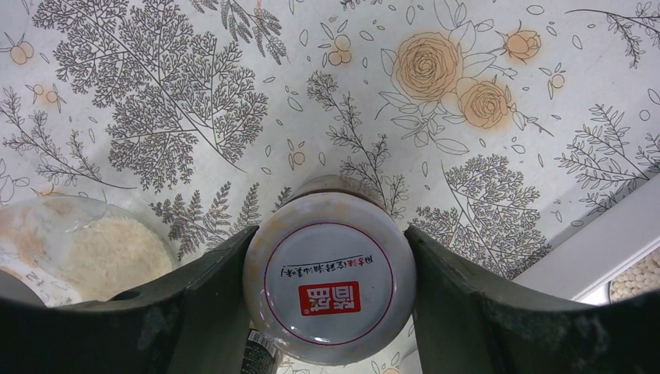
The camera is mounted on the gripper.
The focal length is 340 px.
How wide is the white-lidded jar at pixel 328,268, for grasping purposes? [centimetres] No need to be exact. Side to side, the width of the white-lidded jar at pixel 328,268 is about 6 centimetres.
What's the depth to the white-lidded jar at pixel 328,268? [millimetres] From where the picture was taken, the white-lidded jar at pixel 328,268 is about 114 millimetres away.
